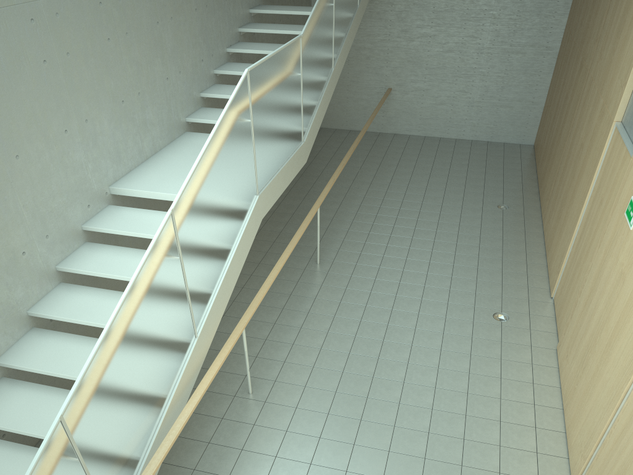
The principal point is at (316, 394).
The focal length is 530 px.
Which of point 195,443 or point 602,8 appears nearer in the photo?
point 195,443

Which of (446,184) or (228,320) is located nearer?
(228,320)

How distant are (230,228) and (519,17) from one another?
860 cm

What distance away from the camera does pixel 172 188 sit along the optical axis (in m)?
5.13

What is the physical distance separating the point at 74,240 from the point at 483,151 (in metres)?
8.60

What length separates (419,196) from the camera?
8.85 metres

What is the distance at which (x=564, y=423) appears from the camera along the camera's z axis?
499cm

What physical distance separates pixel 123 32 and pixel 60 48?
981 millimetres

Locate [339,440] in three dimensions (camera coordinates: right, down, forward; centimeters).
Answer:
(21, 42, 484)

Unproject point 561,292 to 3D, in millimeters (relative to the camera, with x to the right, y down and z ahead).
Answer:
(2891, -1202, 6195)

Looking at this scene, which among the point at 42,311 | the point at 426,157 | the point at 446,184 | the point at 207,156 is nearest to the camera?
the point at 207,156

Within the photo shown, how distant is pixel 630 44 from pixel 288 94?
334 cm

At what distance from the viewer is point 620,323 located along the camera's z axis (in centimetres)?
399

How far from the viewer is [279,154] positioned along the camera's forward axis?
5.24 metres

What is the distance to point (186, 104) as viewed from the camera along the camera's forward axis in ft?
20.7

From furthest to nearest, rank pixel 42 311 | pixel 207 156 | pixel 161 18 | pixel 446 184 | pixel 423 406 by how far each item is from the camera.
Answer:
pixel 446 184 > pixel 161 18 > pixel 423 406 > pixel 42 311 > pixel 207 156

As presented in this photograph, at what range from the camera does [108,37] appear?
4.79 metres

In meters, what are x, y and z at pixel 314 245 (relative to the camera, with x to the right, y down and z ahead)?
(-0.03, -2.16, 7.60)

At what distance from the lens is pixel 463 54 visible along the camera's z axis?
10.0 metres

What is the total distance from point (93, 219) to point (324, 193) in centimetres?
305

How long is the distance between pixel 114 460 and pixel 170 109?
459 centimetres

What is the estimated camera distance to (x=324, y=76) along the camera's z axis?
6.33 m

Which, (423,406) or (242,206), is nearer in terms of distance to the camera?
(242,206)
